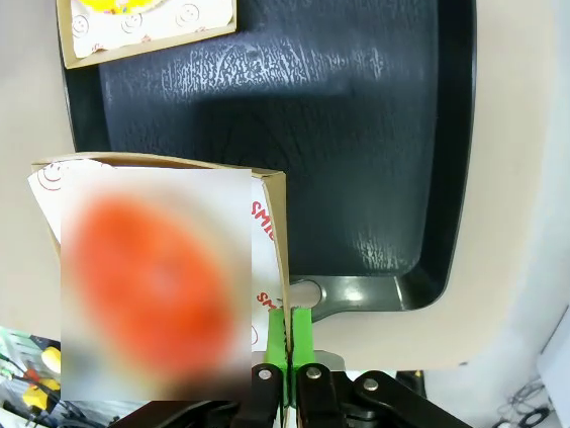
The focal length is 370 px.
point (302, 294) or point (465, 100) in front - point (465, 100)
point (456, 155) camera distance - 9.2 inches
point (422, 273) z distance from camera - 11.4 inches
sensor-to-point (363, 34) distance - 8.8 inches
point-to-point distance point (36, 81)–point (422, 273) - 14.8 inches
